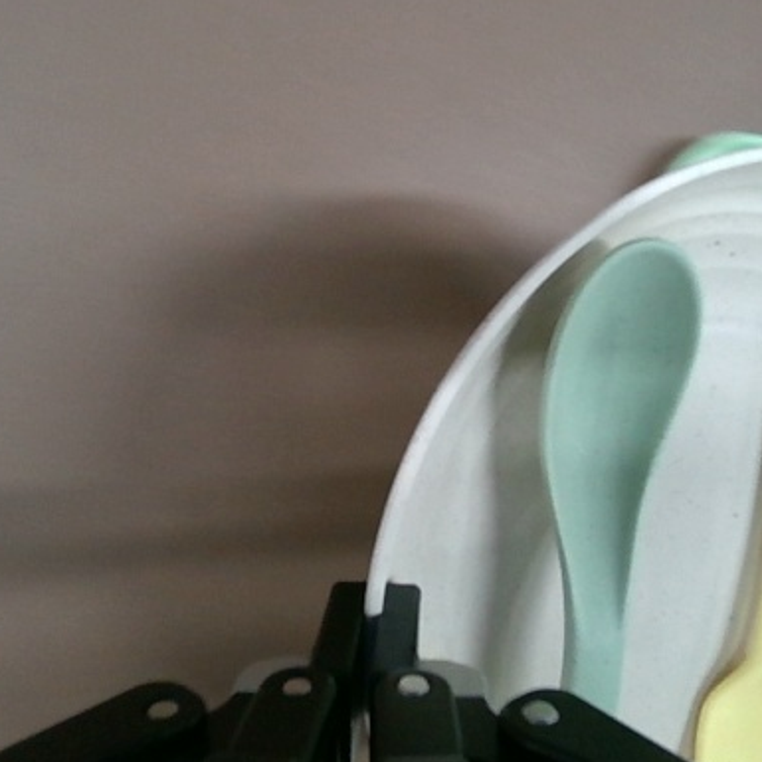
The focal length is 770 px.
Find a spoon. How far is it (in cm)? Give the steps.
Position in the image: (624, 341)
Opposite edges: (564, 612), (647, 240)
Span in the image = √((647 - 564)² + (612 - 240)²) = 381 px
True span ≈ 8.5 cm
Distance from the camera = focal length · true span / span in the image = 770 · 8.5 / 381 = 17.2 cm
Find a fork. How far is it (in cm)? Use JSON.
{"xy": [739, 715], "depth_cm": 20.6}
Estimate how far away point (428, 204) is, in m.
0.264
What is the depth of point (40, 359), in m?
0.232
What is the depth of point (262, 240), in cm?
24.8
